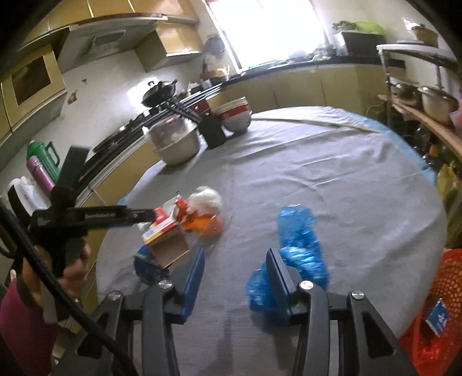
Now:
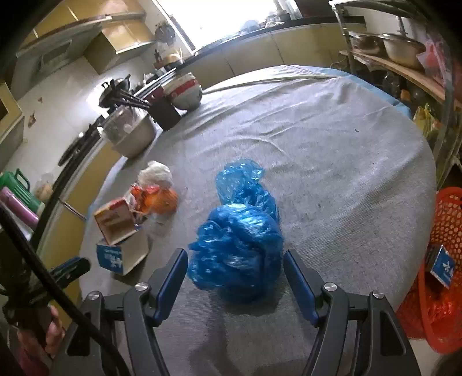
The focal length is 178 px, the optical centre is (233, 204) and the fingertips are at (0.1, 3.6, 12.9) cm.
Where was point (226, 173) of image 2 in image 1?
[284, 214]
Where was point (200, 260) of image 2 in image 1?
[255, 287]
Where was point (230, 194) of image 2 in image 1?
[287, 235]
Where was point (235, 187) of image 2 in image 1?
[291, 230]
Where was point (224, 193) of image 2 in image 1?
[282, 233]
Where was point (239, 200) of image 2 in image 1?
[294, 242]
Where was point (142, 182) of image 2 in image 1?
[193, 204]
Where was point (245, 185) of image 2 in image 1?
[300, 229]
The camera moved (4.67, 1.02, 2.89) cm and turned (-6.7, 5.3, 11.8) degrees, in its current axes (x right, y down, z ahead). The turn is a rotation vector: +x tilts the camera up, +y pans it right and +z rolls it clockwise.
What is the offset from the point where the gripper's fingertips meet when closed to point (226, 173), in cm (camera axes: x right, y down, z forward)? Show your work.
In image 1: (284, 214)
Lens distortion: small
Corrected for the turn = (284, 214) rotated by (6.7, -5.3, -11.8) degrees = (266, 185)
Parallax in x = 266 - 226 = 40 px
Pixels from centre = 266 - 233 = 33 px
Depth = (focal length × move right - pixels from centre × move ahead) / parallax = (178 × 4.67 - 33 × 2.89) / 40 = (831.26 - 95.37) / 40 = 735.89 / 40 = 18.4 cm
Right of the camera = (x - centre x) × depth / focal length = (226 - 233) × 18.4 / 178 = -0.7 cm
Down from the camera = (y - centre y) × depth / focal length = (173 - 204) × 18.4 / 178 = -3.2 cm
Offset = (right, down, depth) - fingertips = (-0.7, -3.2, 18.4) - (0.1, 3.6, 12.9) = (-0.8, -6.8, 5.5) cm
Between the fingers? no
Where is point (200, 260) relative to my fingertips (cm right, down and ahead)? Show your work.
In image 1: (255, 287)
Lens distortion: too large to triangulate
Estimated depth ≈ 12.1 cm
Right of the camera ≈ -2.4 cm
Down from the camera ≈ 4.0 cm
Offset = (right, down, depth) - fingertips = (-2.4, 4.0, 12.1) - (0.1, 3.6, 12.9) = (-2.5, 0.4, -0.8) cm
Between the fingers? maybe
